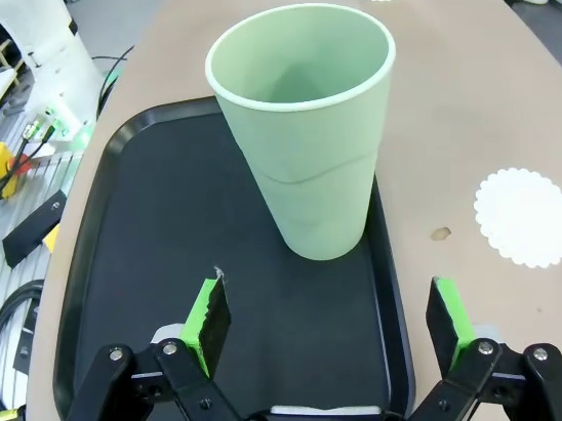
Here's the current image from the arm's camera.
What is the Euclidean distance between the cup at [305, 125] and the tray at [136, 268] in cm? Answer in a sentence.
I'd say 21.6 cm.
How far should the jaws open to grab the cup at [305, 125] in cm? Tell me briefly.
Something like 7.4 cm.
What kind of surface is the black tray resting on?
It is resting on a flat, tan or light brown tabletop.
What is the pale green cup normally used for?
Holding drinks
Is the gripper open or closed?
The gripper is open, with a wide gap between its two fingers.
